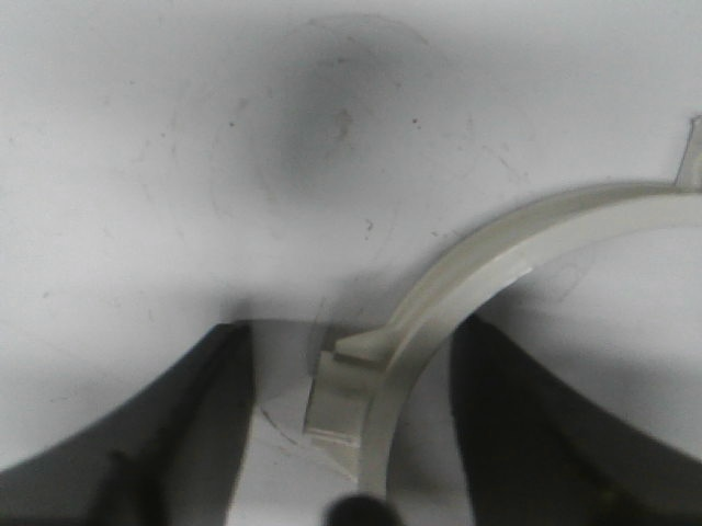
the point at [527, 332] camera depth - 4.8 in
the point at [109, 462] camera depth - 2.6 in
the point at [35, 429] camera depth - 4.8 in
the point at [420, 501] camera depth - 5.1 in
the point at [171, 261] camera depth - 4.6 in
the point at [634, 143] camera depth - 4.5 in
